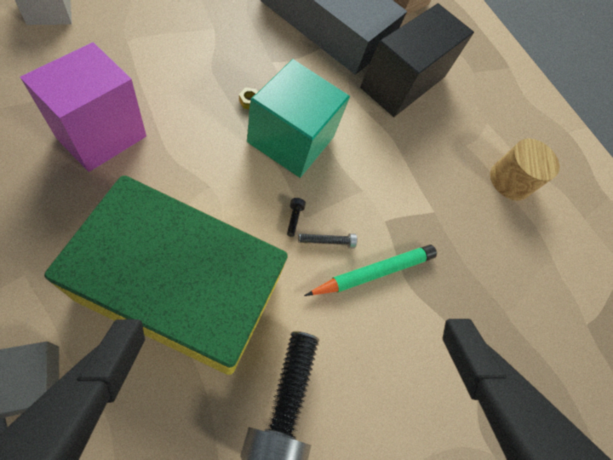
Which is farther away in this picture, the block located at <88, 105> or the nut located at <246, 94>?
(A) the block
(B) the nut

(B) the nut

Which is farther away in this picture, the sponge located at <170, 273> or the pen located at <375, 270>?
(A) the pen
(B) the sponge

(A) the pen

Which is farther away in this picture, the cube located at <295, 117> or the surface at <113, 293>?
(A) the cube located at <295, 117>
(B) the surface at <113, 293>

(A) the cube located at <295, 117>

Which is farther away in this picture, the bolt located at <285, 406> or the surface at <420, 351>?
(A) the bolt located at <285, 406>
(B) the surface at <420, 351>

(B) the surface at <420, 351>

